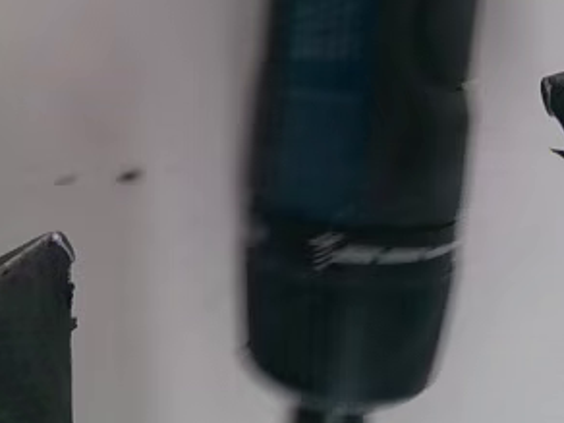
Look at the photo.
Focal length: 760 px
Question: What's the depth of the spot at pixel x=406, y=238 in this frame (cm)?
Answer: 11.8cm or so.

Question: Compute the depth of the spot at pixel x=364, y=170 in camera coordinates. Give it in cm.
Answer: Somewhere near 11.5cm.

Question: Please report the distance between the lens and the spot at pixel x=313, y=286. Give it in cm.
Answer: Its depth is about 12.0cm.

Question: How far from the camera would you say the spot at pixel x=196, y=190 is (cm)?
Answer: 14.8cm or so.

Question: Camera-to-spot at pixel x=340, y=263 range (cm)?
Answer: It's roughly 11.8cm from the lens.

